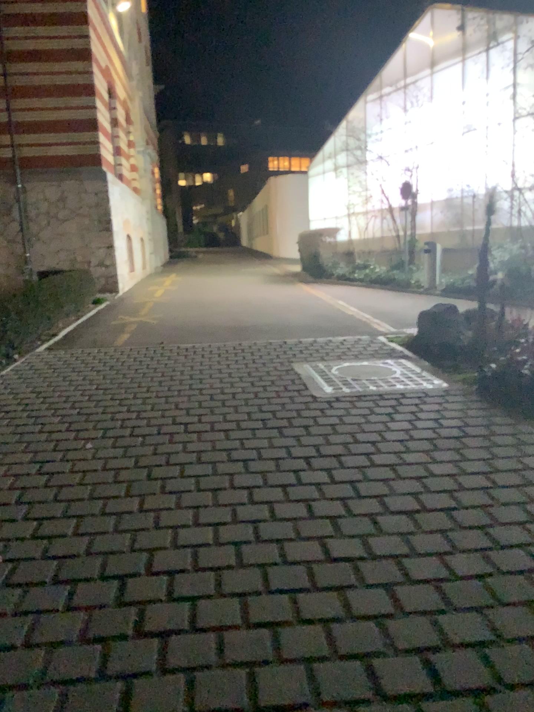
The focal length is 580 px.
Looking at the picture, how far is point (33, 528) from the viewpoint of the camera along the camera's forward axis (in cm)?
293

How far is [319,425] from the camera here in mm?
4352

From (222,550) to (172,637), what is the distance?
1.96 feet

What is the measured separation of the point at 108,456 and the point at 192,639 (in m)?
1.95

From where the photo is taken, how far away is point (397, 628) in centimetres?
213

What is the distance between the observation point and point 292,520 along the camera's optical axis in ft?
9.70

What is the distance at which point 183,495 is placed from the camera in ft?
10.7

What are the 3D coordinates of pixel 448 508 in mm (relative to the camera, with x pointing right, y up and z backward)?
(943, -833, -3021)

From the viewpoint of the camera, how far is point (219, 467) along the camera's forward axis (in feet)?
11.9

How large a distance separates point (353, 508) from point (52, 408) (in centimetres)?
293

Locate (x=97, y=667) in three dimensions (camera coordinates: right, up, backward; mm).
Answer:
(-569, -1079, -1970)

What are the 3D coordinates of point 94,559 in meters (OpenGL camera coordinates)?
(-0.77, -0.95, -2.63)

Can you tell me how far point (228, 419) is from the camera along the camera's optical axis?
4.52 meters

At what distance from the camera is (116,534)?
2848mm

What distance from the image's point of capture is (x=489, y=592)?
2338 mm

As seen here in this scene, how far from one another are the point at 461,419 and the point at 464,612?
2345 millimetres

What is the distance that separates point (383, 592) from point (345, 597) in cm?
16
